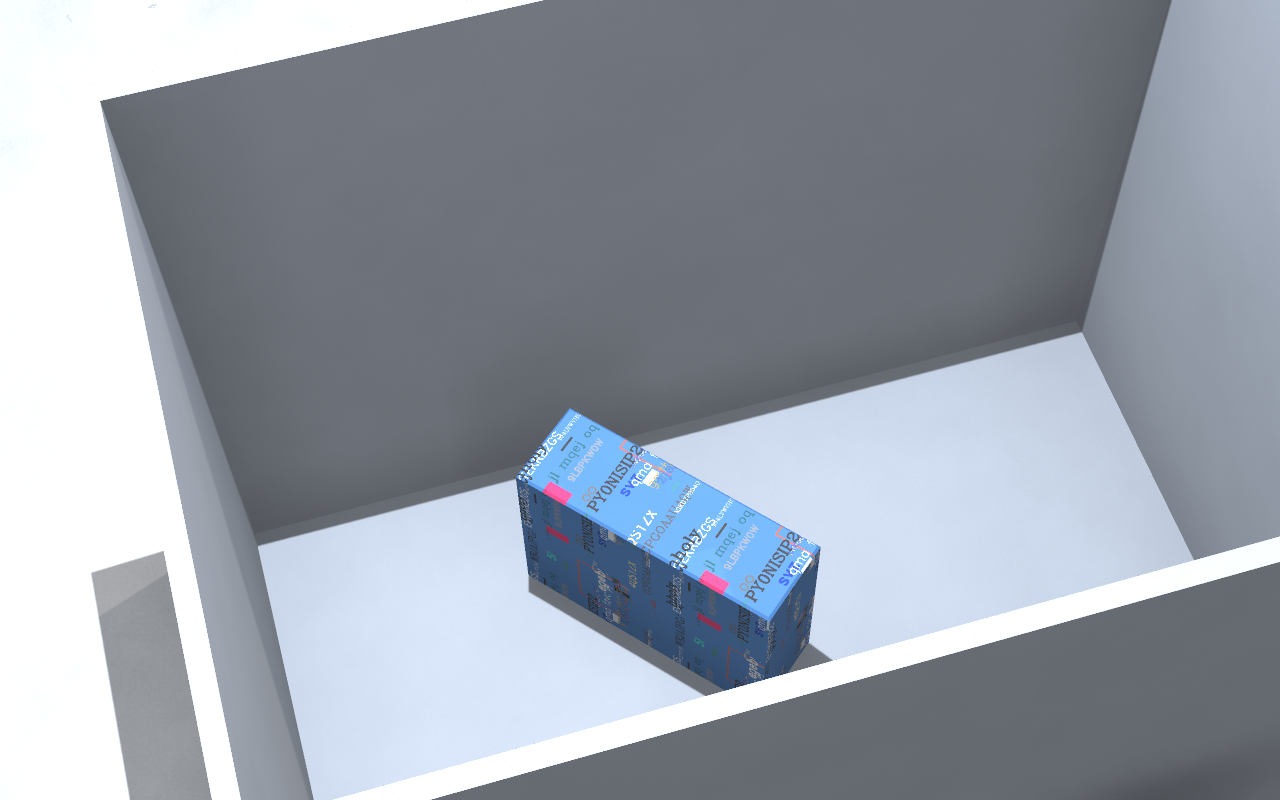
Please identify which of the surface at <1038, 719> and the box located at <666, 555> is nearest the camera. the surface at <1038, 719>
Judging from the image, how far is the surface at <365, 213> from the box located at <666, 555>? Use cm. 13.2 centimeters
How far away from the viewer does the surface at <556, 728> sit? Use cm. 64.5 centimeters
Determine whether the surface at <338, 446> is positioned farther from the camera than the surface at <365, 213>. yes
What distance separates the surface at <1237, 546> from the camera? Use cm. 63.6 centimeters
